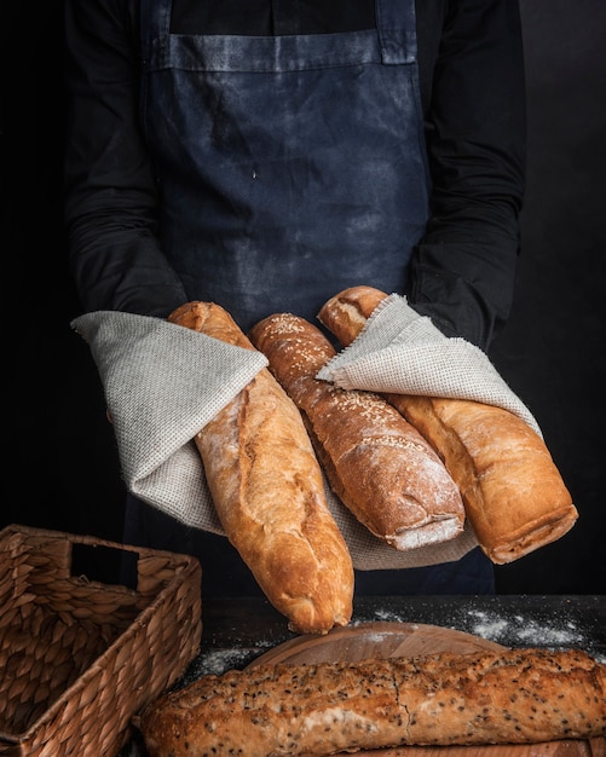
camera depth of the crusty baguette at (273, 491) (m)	1.27
